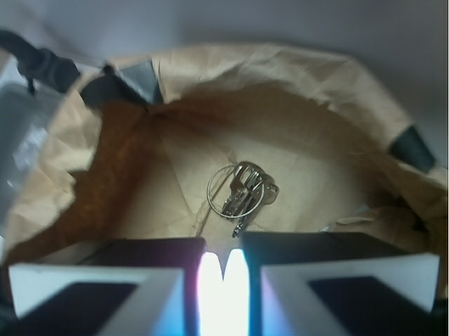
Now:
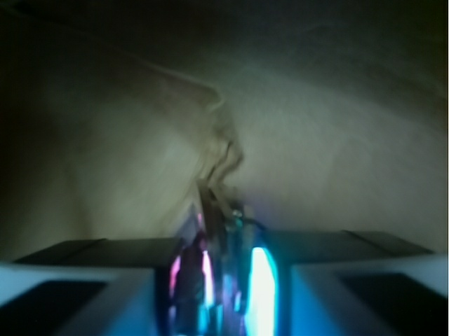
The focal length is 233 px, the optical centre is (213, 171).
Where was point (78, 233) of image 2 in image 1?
[161, 193]
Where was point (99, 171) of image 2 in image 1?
[168, 169]
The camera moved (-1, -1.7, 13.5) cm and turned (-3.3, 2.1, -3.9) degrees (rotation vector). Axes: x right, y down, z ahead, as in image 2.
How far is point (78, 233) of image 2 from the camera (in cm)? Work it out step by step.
Same point in image 1: (161, 193)
Lens distortion: small
Without the rotation = (161, 193) rotated by (3.3, -2.1, 3.9) degrees = (151, 176)
Disparity in x = 151 − 78 = 73 px
Pixels from centre = 151 − 213 = -62 px
Depth = (focal length × move right − pixels from centre × move ahead) / disparity = (233 × (-1) − (-62) × 13.5) / 73 = (-233 − (-837)) / 73 = 604 / 73 = 8.3 cm
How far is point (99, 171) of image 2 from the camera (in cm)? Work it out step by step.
Same point in image 1: (168, 169)
Lens distortion: small
Without the rotation = (168, 169) rotated by (3.3, -2.1, 3.9) degrees = (160, 152)
Disparity in x = 160 − 99 = 61 px
Pixels from centre = 160 − 213 = -53 px
Depth = (focal length × move right − pixels from centre × move ahead) / disparity = (233 × (-1) − (-53) × 13.5) / 61 = (-233 − (-715.5)) / 61 = 482.5 / 61 = 7.9 cm
